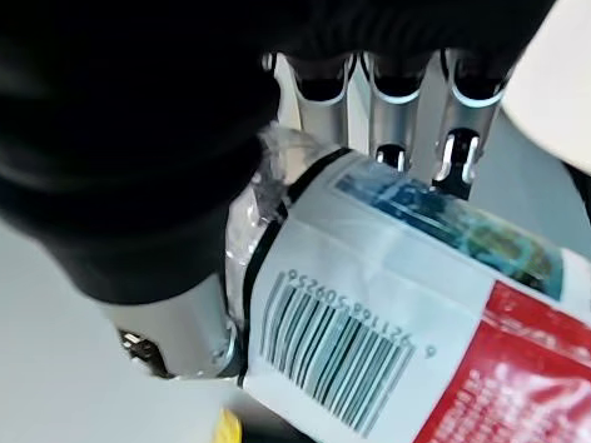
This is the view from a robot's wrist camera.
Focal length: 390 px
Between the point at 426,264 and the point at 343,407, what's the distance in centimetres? 3.6 cm
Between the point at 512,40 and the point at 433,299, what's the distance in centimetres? 4.6 cm
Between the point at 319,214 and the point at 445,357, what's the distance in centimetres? 4.0 cm
